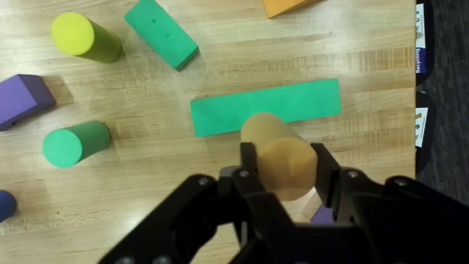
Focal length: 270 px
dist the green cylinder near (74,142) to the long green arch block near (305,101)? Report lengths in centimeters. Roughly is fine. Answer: roughly 23 centimetres
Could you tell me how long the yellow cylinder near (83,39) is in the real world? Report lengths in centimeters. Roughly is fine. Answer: roughly 7 centimetres
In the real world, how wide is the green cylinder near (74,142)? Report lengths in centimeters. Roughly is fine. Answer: roughly 4 centimetres
